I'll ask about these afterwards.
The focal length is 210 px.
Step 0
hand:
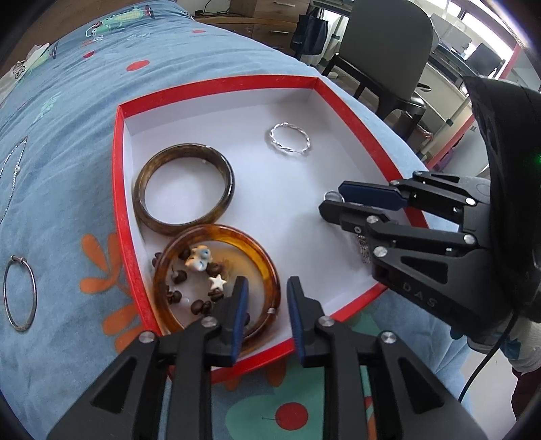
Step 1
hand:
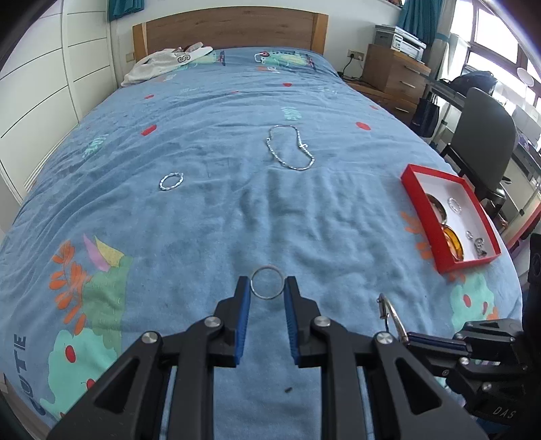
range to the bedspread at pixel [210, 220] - 250 mm.
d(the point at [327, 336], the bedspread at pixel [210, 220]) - 210 mm.
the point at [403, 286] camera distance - 207 mm.
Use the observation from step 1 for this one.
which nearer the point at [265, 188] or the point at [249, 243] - The point at [249, 243].
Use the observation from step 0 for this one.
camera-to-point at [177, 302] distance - 107 mm.
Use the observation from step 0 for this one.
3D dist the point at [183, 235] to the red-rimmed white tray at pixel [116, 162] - 67 mm.
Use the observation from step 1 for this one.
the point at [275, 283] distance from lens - 210 mm.
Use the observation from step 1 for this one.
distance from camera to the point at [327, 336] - 69 mm.
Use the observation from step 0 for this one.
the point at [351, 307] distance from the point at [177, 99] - 204 mm.
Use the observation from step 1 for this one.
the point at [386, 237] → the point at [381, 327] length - 121 mm.
